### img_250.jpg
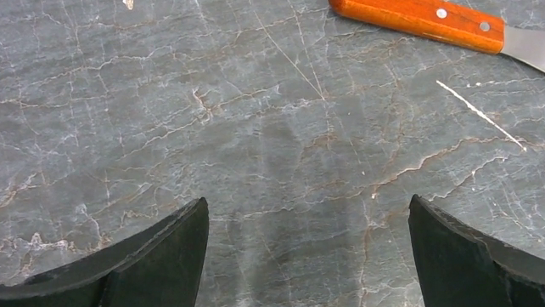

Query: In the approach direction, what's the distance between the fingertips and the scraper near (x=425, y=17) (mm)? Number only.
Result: 131
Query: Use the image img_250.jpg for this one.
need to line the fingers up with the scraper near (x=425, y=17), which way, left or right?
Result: right
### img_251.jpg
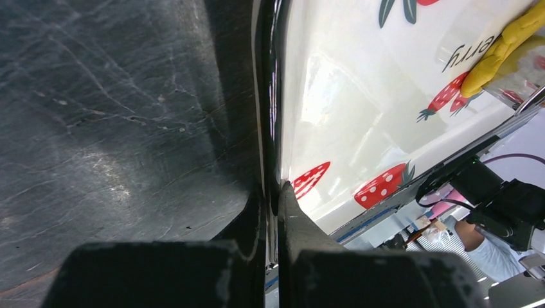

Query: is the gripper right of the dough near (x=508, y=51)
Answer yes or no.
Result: no
